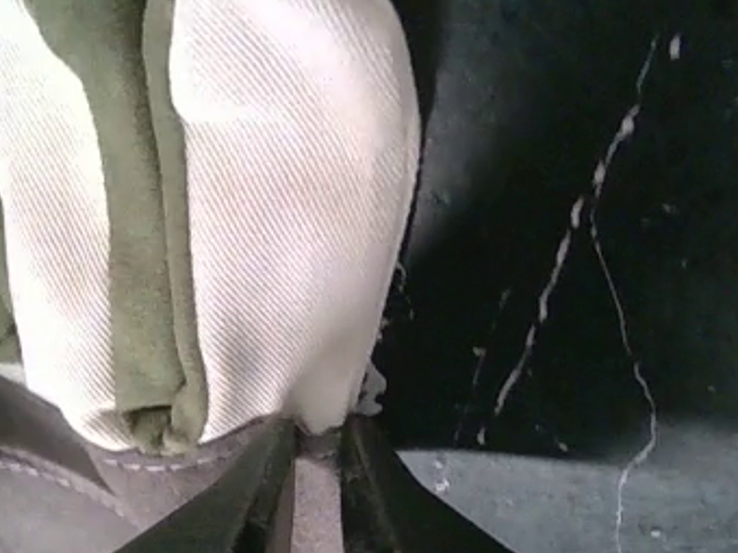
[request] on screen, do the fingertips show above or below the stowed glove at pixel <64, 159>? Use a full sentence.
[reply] In the image, the fingertips are below the stowed glove at pixel <64, 159>.
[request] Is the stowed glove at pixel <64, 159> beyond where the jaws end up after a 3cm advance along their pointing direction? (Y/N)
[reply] N
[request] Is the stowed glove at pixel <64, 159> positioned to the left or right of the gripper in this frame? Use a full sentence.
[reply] In the photo, the stowed glove at pixel <64, 159> is found to the left of the gripper.
